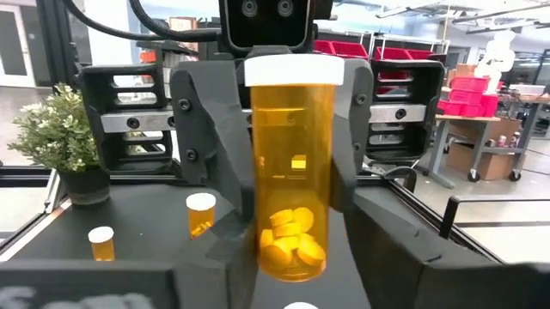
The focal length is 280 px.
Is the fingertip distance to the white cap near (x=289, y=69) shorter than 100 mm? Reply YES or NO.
YES
